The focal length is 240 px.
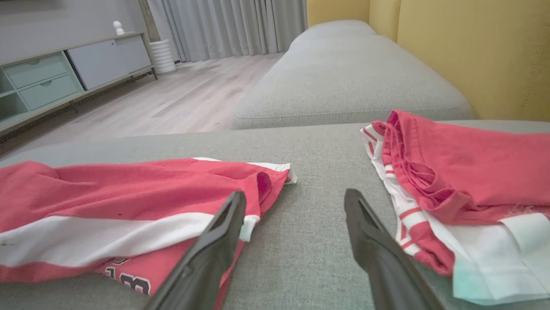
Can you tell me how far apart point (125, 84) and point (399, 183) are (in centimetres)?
336.9

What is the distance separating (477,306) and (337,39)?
1261mm

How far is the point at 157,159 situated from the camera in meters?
0.337

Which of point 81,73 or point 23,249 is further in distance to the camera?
point 81,73

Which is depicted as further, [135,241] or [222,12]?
[222,12]

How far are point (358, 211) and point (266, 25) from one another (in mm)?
3695

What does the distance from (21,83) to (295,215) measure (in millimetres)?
2267

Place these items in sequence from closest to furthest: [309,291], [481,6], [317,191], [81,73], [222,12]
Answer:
[309,291], [317,191], [481,6], [81,73], [222,12]

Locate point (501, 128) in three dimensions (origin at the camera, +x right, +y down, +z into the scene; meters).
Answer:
(0.319, -0.039, 0.321)

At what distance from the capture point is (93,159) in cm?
37.2

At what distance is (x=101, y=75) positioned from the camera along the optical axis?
2215mm

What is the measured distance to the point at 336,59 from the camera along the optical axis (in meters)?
0.793

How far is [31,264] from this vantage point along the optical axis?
16.3cm

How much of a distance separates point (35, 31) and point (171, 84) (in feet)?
3.485

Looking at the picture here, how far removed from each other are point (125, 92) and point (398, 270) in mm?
3009

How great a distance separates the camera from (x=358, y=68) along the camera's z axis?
674mm

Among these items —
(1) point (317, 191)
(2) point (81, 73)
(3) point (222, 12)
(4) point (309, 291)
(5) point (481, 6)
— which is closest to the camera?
(4) point (309, 291)

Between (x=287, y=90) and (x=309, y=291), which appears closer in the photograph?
(x=309, y=291)

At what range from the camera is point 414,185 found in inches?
7.15

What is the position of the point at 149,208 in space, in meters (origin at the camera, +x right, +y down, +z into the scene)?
(-0.093, 0.040, 0.185)

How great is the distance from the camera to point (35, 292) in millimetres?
177

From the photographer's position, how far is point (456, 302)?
0.124 m

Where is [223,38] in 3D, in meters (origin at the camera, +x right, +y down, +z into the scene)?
(-0.699, -1.583, 3.550)
